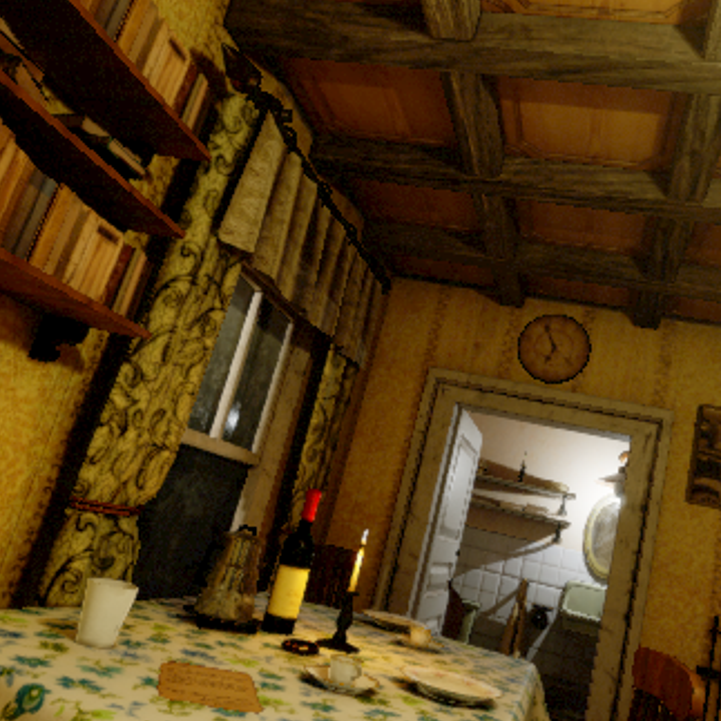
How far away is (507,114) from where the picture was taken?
2767 mm

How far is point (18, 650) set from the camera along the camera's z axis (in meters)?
1.56

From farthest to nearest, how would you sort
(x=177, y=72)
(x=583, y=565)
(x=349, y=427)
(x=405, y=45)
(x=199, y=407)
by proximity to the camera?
1. (x=583, y=565)
2. (x=349, y=427)
3. (x=199, y=407)
4. (x=405, y=45)
5. (x=177, y=72)

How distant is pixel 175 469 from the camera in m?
2.89

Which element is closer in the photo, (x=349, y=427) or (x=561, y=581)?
(x=349, y=427)

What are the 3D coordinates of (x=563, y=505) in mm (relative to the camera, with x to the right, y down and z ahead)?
(1926, 1356, 6485)

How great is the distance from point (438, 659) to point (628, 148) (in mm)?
2080

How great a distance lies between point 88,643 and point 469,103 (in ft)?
6.79

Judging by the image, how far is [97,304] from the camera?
181 cm

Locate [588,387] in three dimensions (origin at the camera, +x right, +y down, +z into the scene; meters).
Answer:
(1.42, 0.17, 4.26)

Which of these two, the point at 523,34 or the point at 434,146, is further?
the point at 434,146

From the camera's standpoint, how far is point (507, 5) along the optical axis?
221 cm

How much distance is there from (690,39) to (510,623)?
17.9 feet

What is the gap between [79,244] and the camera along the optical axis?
178cm

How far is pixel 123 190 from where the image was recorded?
1.84 meters

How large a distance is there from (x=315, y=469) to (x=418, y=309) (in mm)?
1543

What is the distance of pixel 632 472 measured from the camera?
13.2 feet

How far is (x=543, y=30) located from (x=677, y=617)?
10.4 feet

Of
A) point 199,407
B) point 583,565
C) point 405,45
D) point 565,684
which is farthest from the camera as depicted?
point 583,565

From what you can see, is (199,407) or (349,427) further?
(349,427)

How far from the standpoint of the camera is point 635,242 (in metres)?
3.47

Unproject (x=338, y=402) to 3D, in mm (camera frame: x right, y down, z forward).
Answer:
(-92, 223, 3810)

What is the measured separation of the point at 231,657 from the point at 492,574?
5.16m
